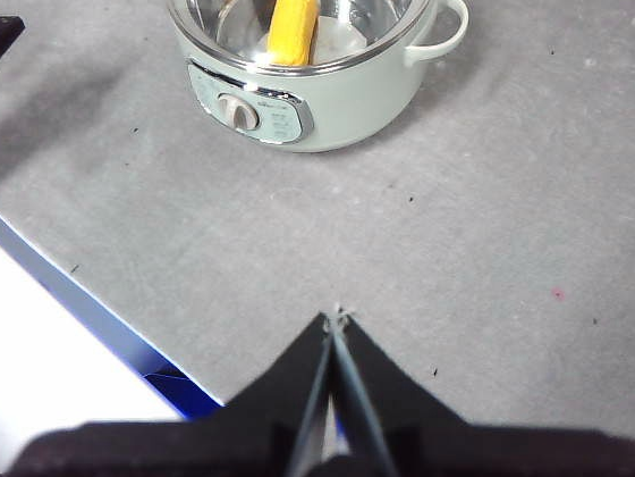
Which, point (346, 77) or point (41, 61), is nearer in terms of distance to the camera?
point (346, 77)

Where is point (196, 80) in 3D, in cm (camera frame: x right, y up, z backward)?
(-10.9, 14.3, -46.4)

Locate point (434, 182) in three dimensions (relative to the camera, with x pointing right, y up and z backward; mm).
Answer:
(117, 56, -504)

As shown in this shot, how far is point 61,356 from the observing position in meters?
0.465

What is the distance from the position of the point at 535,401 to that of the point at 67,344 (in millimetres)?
408

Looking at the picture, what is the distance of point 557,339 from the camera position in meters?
0.440

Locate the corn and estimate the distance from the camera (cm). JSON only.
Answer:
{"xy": [294, 17], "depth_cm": 49.0}

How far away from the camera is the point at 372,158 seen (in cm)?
51.9

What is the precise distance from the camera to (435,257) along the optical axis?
18.73 inches

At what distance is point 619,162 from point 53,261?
55.9 centimetres

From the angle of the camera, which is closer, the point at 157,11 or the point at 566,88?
the point at 566,88

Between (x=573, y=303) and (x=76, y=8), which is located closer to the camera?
(x=573, y=303)

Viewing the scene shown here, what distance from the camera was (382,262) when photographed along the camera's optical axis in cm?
47.8

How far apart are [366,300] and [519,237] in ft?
0.514

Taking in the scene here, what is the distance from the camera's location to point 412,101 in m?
0.540

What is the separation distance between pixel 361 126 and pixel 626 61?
311mm

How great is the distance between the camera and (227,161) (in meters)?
0.530

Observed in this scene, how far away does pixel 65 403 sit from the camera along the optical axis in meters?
0.450
